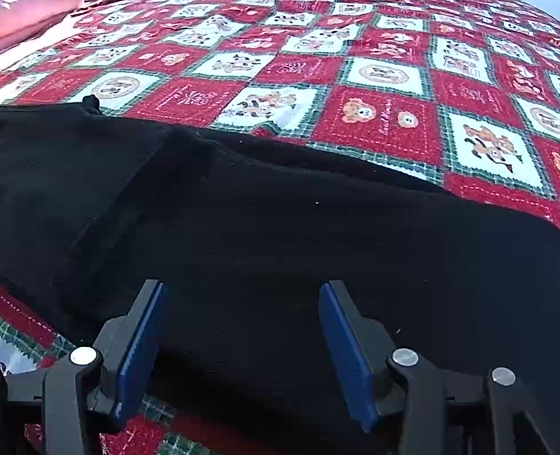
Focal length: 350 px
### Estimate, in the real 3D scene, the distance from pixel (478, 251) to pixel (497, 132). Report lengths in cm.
16.5 cm

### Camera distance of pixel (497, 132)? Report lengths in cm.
25.3 cm

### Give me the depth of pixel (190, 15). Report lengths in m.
0.543 m

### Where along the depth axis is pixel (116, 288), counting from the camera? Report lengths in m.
0.154 m

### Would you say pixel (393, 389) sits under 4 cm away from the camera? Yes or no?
no

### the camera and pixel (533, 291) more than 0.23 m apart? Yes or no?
no

